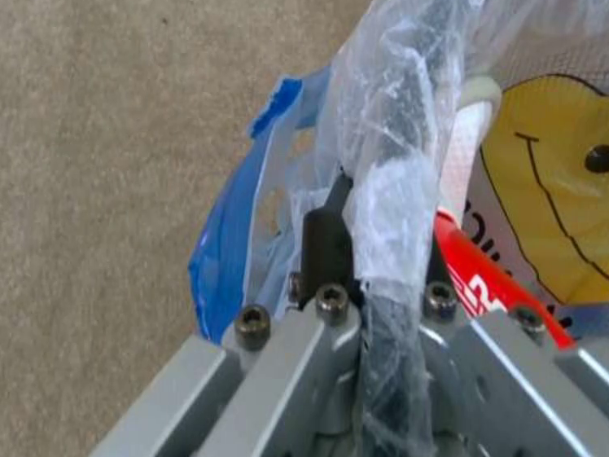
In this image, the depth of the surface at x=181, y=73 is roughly 0.44 m.
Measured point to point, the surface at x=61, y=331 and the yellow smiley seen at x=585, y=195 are 0.40 m apart.
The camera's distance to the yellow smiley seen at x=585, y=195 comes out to 0.20 m.
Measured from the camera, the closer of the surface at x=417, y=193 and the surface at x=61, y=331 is the surface at x=417, y=193.
